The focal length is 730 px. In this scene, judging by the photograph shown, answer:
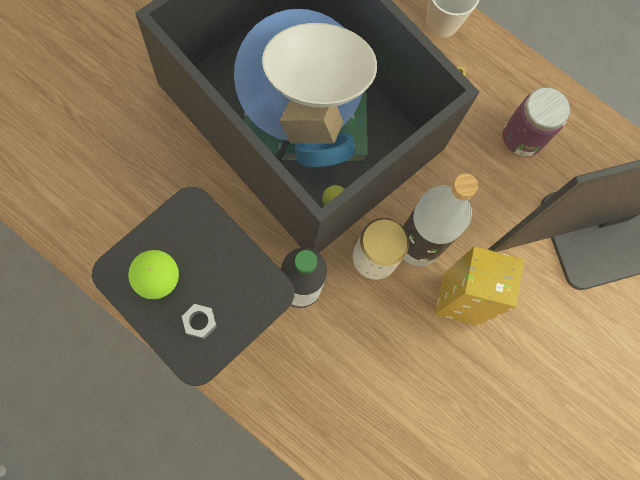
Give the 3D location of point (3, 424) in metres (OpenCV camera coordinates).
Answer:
(-0.764, 0.445, 1.770)

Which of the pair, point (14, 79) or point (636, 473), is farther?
point (14, 79)

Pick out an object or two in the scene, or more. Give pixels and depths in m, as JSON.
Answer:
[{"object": "nut", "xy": [193, 312], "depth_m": 0.933}]

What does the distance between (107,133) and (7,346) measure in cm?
85.4

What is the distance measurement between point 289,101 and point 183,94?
16.5 cm

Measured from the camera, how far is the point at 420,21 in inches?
51.59

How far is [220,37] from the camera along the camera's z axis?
124.1 cm

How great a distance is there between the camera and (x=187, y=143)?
4.015 feet

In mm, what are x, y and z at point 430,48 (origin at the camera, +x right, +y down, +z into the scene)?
(158, -274, 1051)

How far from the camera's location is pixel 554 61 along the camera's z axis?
2117 mm

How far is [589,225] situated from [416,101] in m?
0.331

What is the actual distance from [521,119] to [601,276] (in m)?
0.291

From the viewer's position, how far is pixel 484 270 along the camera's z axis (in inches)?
39.63

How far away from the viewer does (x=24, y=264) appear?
187.0 centimetres

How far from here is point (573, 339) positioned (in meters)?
1.183

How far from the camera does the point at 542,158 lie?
4.131 feet

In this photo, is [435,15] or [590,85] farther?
[590,85]

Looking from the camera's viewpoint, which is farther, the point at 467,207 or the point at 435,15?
the point at 435,15
